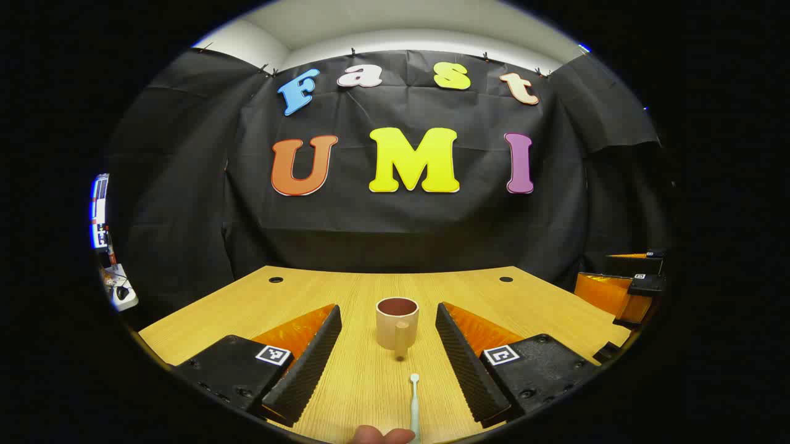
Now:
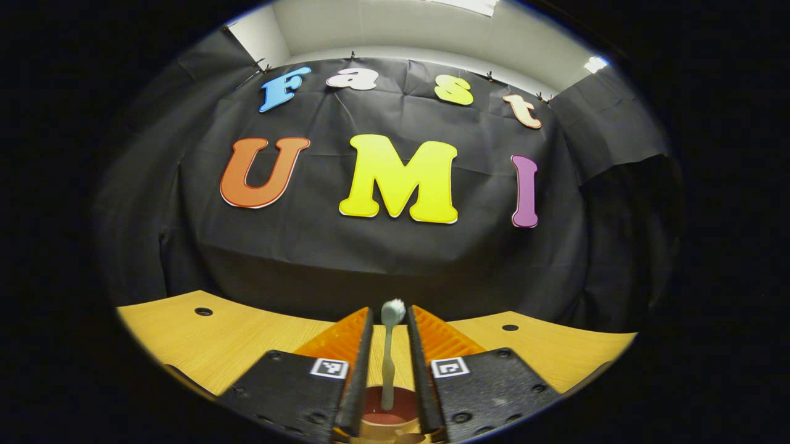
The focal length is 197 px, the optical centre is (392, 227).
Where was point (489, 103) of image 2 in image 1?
[487, 83]
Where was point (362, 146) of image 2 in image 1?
[380, 138]
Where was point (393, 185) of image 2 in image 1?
[407, 166]
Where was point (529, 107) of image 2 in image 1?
[526, 84]
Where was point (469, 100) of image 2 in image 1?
[466, 84]
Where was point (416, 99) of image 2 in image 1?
[419, 89]
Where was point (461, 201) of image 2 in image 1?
[462, 174]
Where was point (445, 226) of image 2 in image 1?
[450, 194]
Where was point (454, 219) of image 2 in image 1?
[457, 189]
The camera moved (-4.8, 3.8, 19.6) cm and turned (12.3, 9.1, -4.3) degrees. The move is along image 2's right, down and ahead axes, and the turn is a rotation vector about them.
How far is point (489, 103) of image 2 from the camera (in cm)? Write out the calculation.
Match in image 1: (487, 83)
Lens distortion: too large to triangulate
Depth ~ 67.6 cm
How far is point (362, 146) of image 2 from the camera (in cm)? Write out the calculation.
Match in image 1: (380, 138)
Lens distortion: too large to triangulate
Depth ~ 55.6 cm
